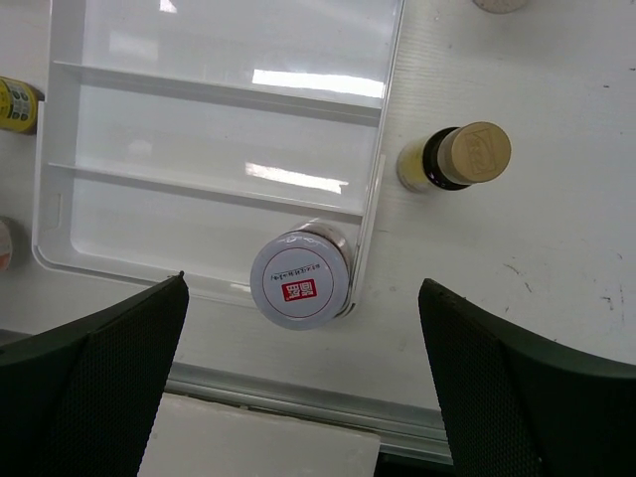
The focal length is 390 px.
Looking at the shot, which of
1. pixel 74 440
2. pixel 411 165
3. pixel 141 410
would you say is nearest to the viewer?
pixel 74 440

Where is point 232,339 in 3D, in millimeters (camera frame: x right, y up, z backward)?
(-80, -89, -363)

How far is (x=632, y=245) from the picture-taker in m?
0.323

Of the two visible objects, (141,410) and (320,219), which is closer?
(141,410)

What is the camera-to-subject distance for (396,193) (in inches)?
13.05

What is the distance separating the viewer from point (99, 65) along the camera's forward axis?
0.329 m

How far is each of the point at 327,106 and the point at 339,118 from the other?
0.54 inches

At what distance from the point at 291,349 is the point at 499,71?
0.971 feet

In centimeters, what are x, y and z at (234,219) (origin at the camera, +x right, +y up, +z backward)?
(-7.3, 2.2, -33.9)

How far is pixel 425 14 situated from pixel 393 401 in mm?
335

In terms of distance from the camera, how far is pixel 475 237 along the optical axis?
33.2 cm

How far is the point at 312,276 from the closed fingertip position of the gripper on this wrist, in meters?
0.090

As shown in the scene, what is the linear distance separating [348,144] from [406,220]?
3.19 inches

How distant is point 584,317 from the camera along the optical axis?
33.5cm

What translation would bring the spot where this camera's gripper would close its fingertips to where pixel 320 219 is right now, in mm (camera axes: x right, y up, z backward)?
(8, 38, -183)

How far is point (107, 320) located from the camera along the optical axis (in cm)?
10.0

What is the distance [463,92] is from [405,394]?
0.879ft

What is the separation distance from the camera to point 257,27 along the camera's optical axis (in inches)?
12.38

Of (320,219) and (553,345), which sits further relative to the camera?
(320,219)

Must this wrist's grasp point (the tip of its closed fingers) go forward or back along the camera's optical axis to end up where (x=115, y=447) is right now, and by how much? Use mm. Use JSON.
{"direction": "back", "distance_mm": 51}

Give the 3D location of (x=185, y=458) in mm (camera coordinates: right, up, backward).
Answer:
(-131, -211, -380)

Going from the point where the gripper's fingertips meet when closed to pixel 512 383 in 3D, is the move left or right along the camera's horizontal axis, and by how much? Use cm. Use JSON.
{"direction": "right", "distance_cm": 4.6}

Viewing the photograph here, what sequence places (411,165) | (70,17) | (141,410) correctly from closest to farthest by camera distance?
(141,410)
(411,165)
(70,17)

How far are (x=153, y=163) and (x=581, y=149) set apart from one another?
36.0 cm

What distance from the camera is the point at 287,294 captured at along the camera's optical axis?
243 mm

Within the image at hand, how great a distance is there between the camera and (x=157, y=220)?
345 millimetres

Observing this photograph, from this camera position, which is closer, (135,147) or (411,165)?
(411,165)
